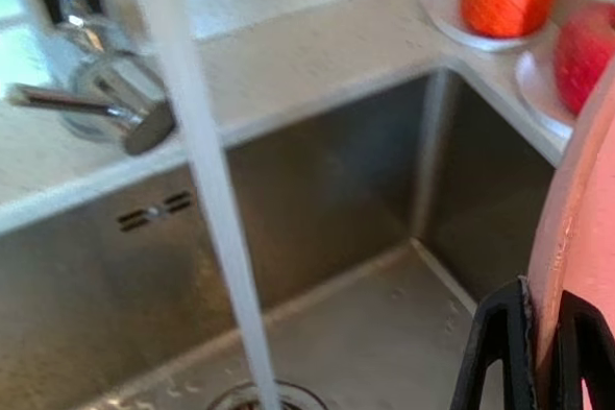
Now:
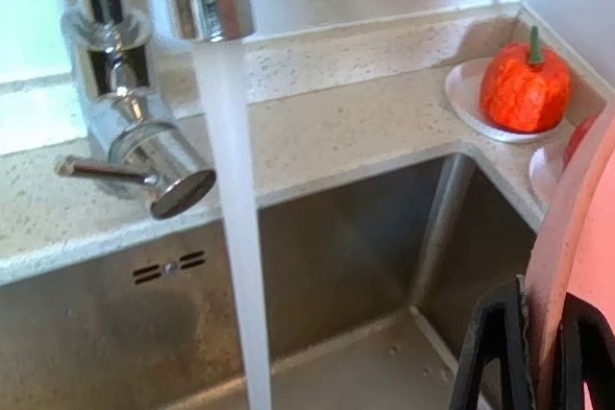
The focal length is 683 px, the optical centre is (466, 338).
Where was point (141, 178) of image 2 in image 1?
[106, 110]
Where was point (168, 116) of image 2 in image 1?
[129, 46]
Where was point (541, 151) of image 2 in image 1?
[528, 56]
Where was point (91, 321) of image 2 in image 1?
[82, 274]
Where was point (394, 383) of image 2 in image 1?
[401, 317]
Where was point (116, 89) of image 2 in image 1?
[68, 18]
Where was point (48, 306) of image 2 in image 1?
[36, 260]
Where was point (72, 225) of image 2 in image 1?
[47, 173]
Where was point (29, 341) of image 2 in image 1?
[23, 299]
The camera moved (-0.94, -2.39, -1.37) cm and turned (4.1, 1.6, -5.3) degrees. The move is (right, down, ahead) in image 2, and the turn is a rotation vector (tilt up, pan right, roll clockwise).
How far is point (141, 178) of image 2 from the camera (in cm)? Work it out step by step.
Match in image 1: (106, 110)
Lens distortion: small
Corrected for the turn = (106, 110) rotated by (-4.1, -1.6, 5.3) degrees = (110, 128)
Disparity in y = 128 − 178 = -50 px
Pixels from centre = 128 − 338 = -210 px
Depth = (focal length × move down − pixels from centre × move ahead) / disparity = (683 × (-2.39) − (-210) × (-1.37)) / (-50) = (-1632.37 − 287.7) / (-50) = -1920.07 / (-50) = 38.4 cm
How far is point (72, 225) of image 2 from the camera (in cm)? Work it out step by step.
Match in image 1: (47, 173)
Lens distortion: small
Corrected for the turn = (47, 173) rotated by (-4.1, -1.6, 5.3) degrees = (43, 183)
Disparity in y = 183 − 225 = -42 px
Pixels from centre = 183 − 338 = -155 px
Depth = (focal length × move down − pixels from centre × move ahead) / disparity = (683 × (-2.39) − (-155) × (-1.37)) / (-42) = (-1632.37 − 212.35) / (-42) = -1844.72 / (-42) = 43.9 cm
